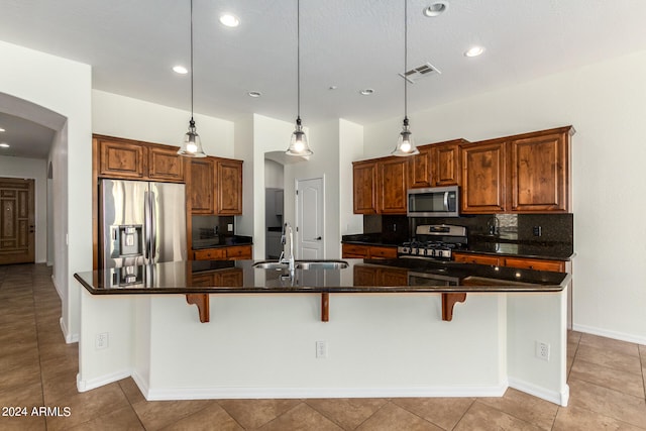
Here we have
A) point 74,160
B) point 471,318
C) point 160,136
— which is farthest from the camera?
point 160,136

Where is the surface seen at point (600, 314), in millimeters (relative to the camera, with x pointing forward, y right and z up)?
(3473, 2978, -1063)

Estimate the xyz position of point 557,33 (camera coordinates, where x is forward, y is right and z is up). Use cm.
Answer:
(280, 204, 158)

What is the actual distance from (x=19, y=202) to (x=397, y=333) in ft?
32.6

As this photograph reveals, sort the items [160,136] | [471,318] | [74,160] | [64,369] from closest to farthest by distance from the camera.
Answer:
[471,318]
[64,369]
[74,160]
[160,136]

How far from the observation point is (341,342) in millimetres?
2293

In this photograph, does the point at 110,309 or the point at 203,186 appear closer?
the point at 110,309

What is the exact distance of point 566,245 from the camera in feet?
11.9

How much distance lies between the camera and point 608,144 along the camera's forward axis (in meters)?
3.40

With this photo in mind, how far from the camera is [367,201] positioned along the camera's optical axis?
515 cm

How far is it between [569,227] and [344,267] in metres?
2.81

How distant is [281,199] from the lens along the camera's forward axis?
7.79 metres

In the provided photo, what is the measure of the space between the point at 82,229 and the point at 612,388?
16.0ft

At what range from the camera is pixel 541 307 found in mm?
2248

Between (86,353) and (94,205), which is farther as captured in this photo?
(94,205)

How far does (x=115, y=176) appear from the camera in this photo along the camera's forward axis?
3.71 meters

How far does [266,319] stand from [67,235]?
2547mm

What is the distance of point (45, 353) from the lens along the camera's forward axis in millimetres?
3049

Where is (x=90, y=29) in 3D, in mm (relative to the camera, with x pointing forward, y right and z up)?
(2721, -1959, 1564)

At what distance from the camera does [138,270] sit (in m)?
2.35

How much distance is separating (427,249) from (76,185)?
4.03 metres

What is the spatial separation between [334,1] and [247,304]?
2.31 m

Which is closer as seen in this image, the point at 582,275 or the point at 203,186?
the point at 582,275
